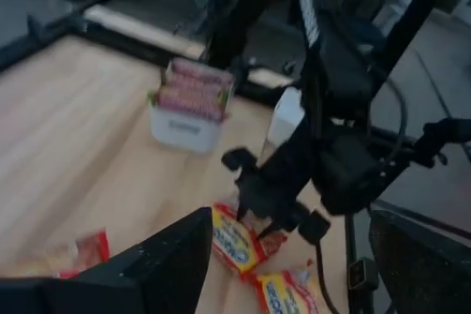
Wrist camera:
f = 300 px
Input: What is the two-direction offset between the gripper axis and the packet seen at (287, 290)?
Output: Move the gripper 18 mm to the right and 255 mm down.
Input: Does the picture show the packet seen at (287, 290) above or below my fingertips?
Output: The packet seen at (287, 290) appears below the fingertips in the picture.
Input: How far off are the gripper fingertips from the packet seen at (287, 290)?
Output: It's 362 mm.
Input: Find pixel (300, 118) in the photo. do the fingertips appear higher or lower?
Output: The fingertips are lower in the photo.
